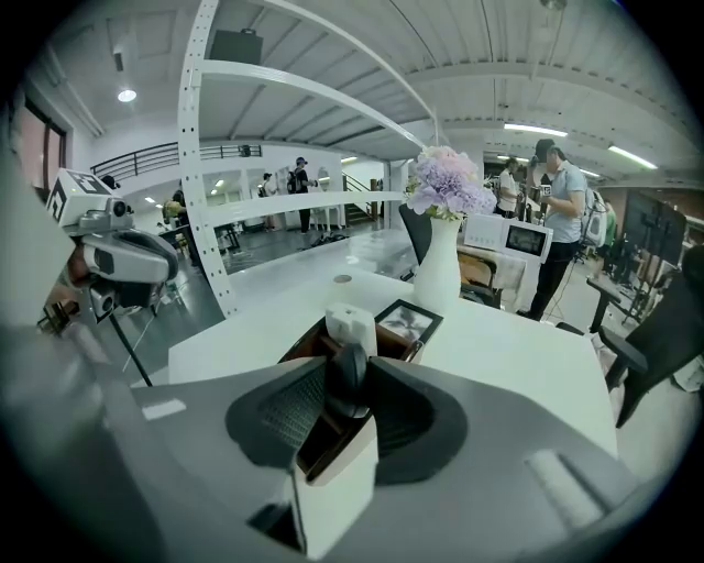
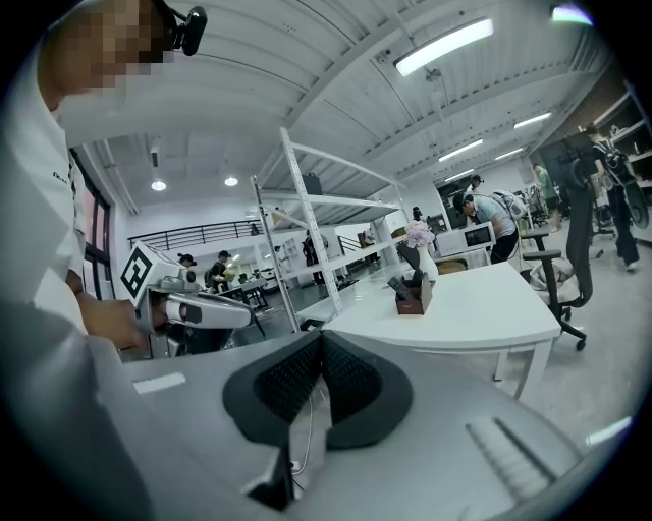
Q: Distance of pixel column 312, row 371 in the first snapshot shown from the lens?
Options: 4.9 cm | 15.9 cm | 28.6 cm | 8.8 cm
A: 8.8 cm
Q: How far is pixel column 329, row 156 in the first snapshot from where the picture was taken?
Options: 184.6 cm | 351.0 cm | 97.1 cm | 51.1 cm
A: 351.0 cm
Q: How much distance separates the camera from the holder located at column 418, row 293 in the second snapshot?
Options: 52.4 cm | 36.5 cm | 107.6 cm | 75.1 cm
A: 52.4 cm
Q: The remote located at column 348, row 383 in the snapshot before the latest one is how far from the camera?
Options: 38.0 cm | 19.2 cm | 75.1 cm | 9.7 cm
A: 9.7 cm
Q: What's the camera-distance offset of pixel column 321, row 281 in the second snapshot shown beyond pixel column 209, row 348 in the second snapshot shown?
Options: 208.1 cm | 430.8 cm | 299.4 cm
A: 430.8 cm
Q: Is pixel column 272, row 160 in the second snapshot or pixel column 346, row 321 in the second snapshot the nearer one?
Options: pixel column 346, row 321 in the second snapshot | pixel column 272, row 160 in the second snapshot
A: pixel column 346, row 321 in the second snapshot
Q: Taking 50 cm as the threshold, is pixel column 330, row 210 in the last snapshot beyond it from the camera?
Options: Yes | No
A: Yes
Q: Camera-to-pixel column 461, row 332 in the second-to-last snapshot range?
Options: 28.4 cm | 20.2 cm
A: 28.4 cm
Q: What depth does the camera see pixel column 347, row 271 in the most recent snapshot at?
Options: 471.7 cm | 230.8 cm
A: 471.7 cm
